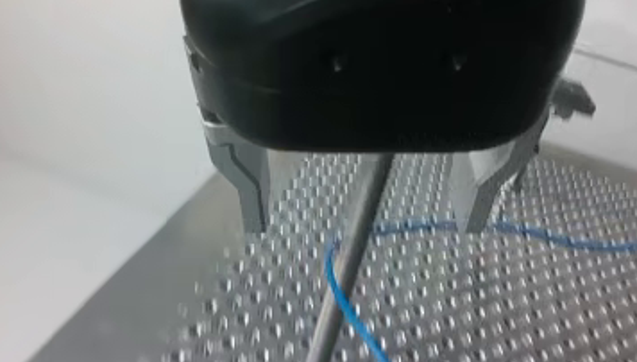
Question: Which one's nearer, the surface at (x=564, y=314) or the thin upright metal post at (x=355, y=246)? Format: JSON
Answer: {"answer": "thin upright metal post at (x=355, y=246)"}

Question: How far away from the viewer does the surface at (x=380, y=235) sit? [meters] Format: JSON
Answer: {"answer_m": 0.418}

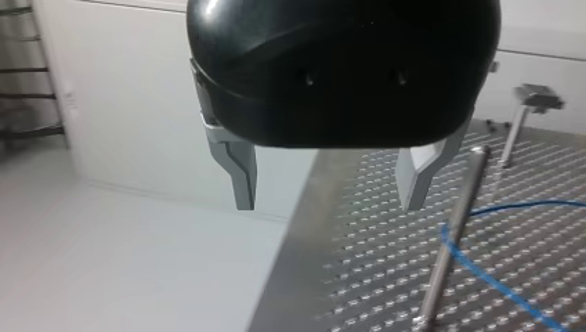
Question: Which one's nearer, the upright post at (x=465, y=194) or the surface at (x=105, y=31)? Format: JSON
Answer: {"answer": "upright post at (x=465, y=194)"}

Question: How far away from the viewer does the surface at (x=112, y=157) sit? [meters] Format: JSON
Answer: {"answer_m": 1.532}

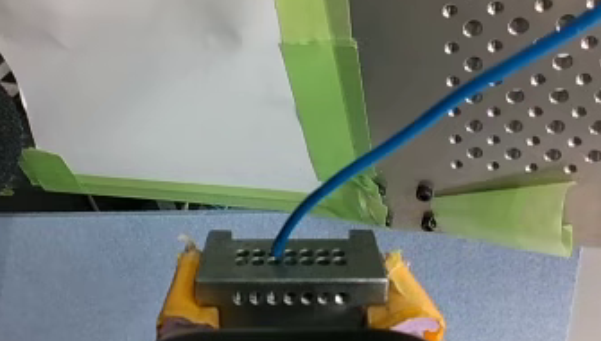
Question: Which one's nearer, the surface at (x=15, y=88) or the surface at (x=173, y=54)? Format: JSON
Answer: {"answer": "surface at (x=173, y=54)"}

Question: How far away from the viewer does the surface at (x=327, y=6) sit? [meters] Format: JSON
Answer: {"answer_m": 0.281}

